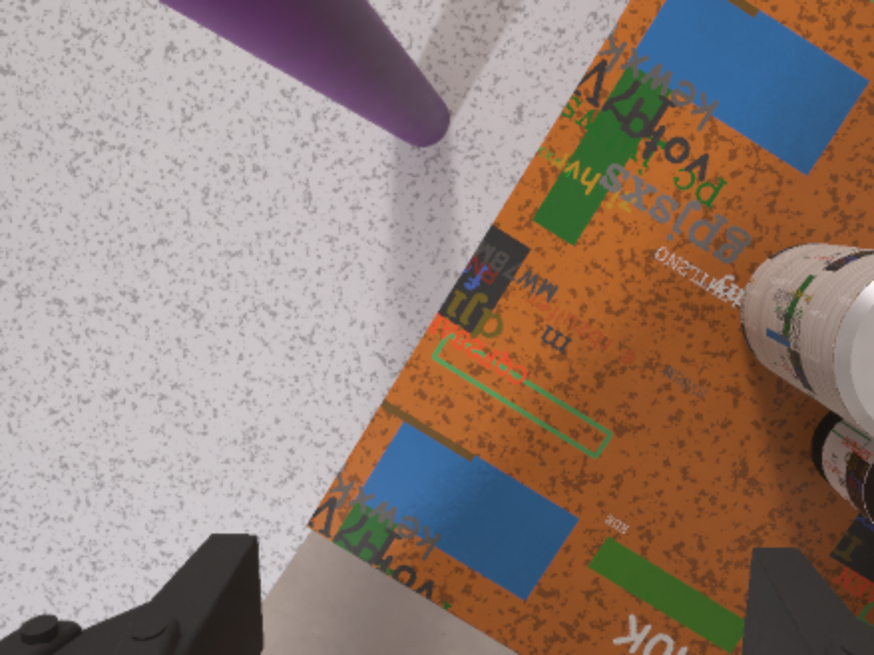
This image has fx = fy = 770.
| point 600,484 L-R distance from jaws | 45mm right |
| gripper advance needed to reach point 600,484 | 231mm |
